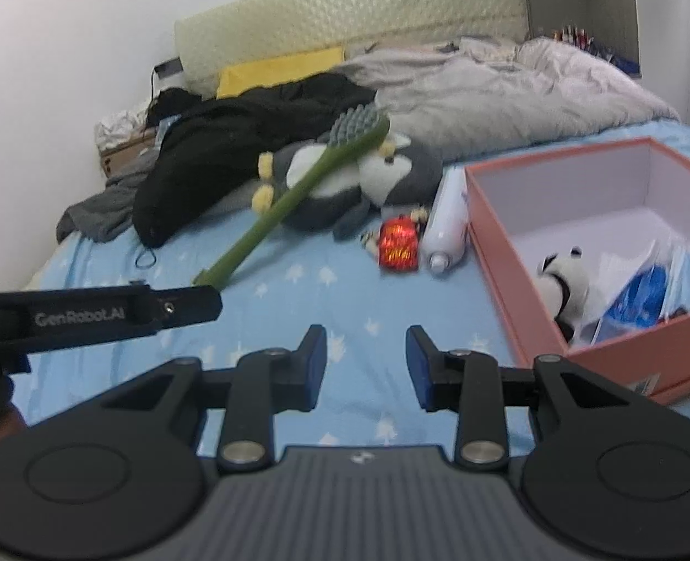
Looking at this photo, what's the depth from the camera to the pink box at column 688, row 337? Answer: 0.22 m
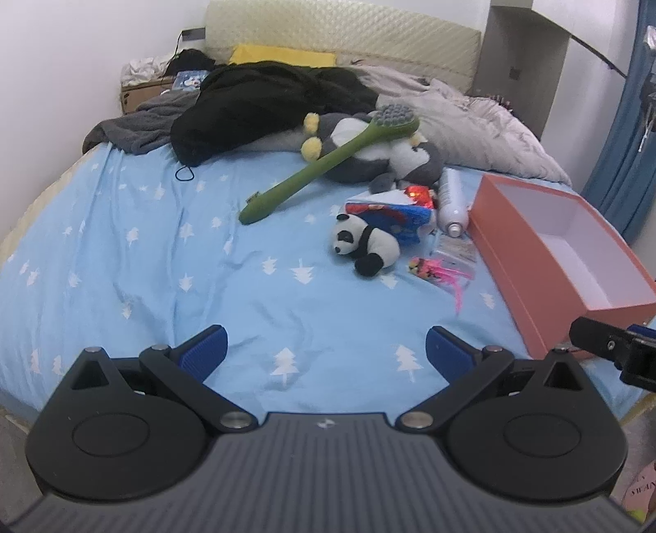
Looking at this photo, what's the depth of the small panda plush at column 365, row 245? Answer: 0.45 m
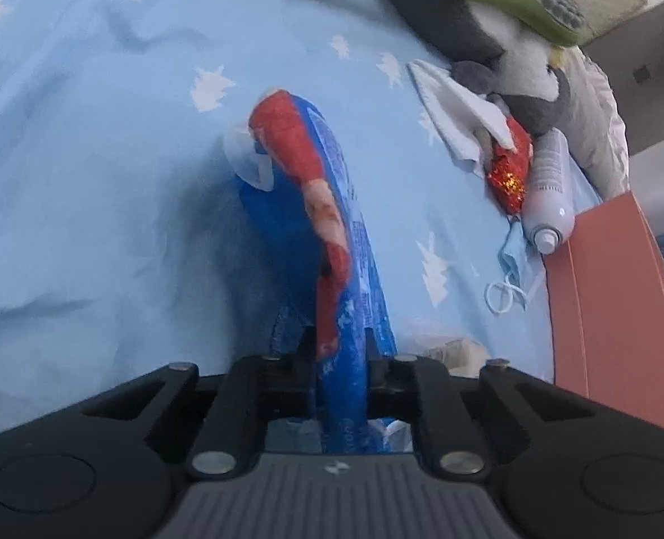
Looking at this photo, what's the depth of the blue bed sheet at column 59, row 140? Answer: 0.13 m
